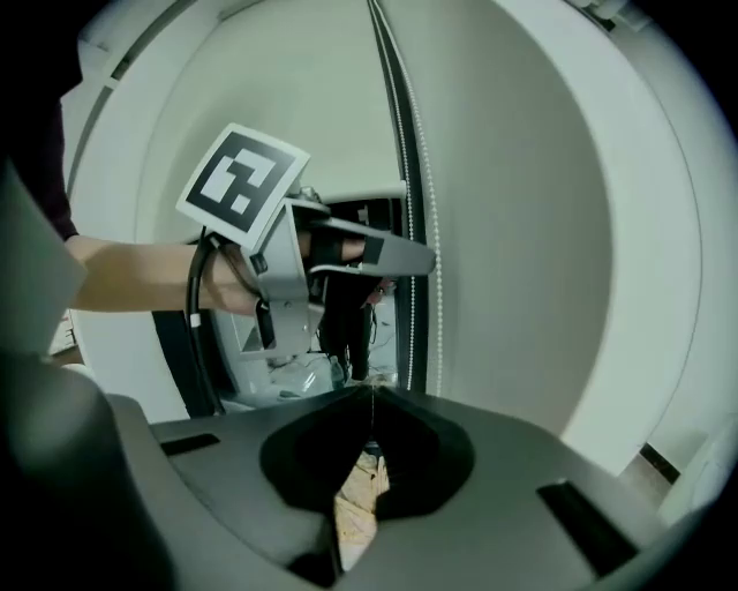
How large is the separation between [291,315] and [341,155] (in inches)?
9.44

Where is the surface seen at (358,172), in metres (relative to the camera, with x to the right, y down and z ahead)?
(-0.018, -0.171, 0.214)

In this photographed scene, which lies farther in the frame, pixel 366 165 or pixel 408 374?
pixel 408 374

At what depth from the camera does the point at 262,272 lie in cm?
11.0

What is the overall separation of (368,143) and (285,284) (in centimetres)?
24.6

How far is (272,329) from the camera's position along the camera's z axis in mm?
132

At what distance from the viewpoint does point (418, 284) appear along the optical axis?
263 mm

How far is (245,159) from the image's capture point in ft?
0.295

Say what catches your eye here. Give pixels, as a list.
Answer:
- chain (434, 216)

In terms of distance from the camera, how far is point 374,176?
0.212 meters

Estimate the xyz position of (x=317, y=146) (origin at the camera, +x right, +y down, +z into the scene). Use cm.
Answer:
(-8.4, -23.5, 21.8)

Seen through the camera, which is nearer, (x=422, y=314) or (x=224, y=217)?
(x=224, y=217)

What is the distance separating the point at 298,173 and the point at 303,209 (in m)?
0.026

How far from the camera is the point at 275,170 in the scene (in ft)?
0.318

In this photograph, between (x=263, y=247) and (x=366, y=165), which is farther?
(x=366, y=165)

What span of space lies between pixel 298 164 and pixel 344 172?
0.143 metres

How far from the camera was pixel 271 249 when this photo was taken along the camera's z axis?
4.24 inches

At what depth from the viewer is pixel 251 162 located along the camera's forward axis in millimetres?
92
